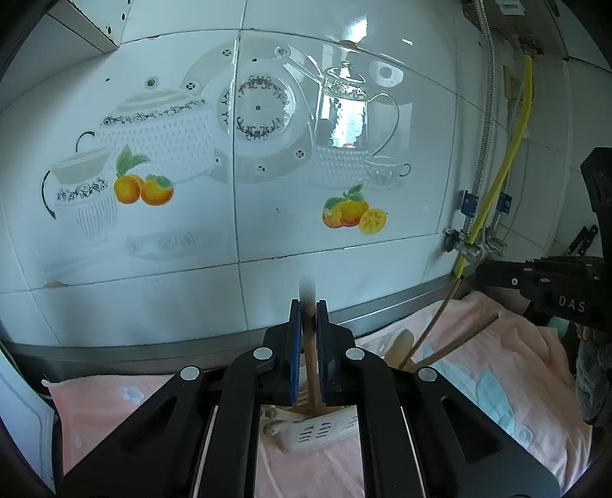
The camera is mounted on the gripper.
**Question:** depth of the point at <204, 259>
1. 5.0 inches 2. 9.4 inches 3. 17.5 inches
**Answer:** 2.

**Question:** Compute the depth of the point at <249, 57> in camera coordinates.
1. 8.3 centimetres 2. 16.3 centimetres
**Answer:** 2.

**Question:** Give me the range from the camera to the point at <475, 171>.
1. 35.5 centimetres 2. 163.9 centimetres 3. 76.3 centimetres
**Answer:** 1.

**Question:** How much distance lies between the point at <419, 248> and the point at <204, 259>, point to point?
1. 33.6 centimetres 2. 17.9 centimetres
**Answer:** 1.

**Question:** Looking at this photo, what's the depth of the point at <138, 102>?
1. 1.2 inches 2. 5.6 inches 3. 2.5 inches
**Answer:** 2.

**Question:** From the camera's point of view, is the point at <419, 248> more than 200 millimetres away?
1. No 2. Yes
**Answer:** 2.

